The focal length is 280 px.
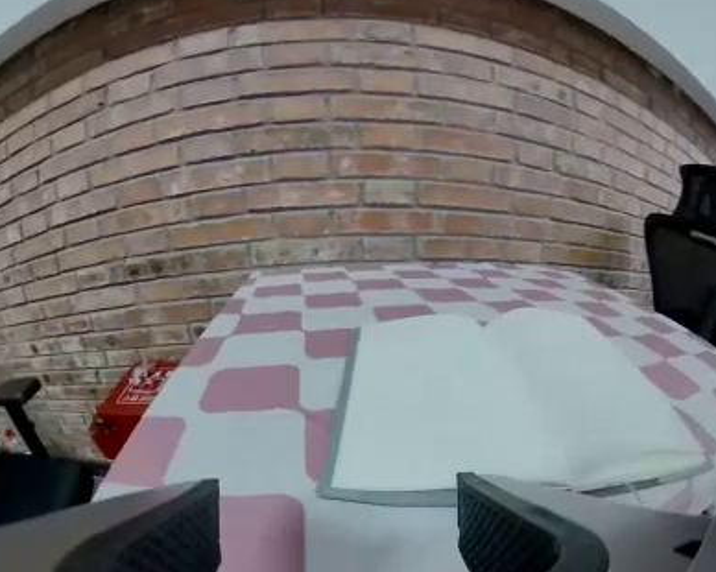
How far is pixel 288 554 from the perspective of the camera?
0.292 feet

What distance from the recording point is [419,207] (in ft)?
2.04

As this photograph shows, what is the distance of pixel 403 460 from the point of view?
14.6 cm

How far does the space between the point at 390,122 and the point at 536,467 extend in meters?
0.62

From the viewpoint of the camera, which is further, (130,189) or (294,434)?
(130,189)

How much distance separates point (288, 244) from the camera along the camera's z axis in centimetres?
60.5

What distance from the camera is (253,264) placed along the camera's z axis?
60.4 cm

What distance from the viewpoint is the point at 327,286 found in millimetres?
483

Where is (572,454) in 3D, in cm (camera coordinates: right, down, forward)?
(14.2, 10.1, 13.4)

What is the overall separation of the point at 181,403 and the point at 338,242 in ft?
1.57

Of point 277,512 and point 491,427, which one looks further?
point 491,427

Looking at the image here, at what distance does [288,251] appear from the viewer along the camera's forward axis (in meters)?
0.61

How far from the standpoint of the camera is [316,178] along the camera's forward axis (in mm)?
577

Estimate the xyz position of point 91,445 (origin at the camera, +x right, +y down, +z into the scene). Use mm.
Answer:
(-856, 465, 570)

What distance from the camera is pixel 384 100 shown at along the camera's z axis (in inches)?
21.65

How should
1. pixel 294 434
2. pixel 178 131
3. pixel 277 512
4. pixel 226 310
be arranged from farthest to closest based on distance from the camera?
pixel 178 131
pixel 226 310
pixel 294 434
pixel 277 512

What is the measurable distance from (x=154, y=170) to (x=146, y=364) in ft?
1.60

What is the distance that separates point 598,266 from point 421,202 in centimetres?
61.8

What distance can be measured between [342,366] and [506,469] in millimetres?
159

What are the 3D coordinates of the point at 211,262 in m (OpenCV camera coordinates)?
(-0.327, -0.061, 0.588)

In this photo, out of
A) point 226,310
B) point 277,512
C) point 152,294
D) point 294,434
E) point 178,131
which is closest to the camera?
point 277,512

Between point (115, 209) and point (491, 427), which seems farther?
point (115, 209)

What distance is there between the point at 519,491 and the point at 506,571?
2.7 centimetres
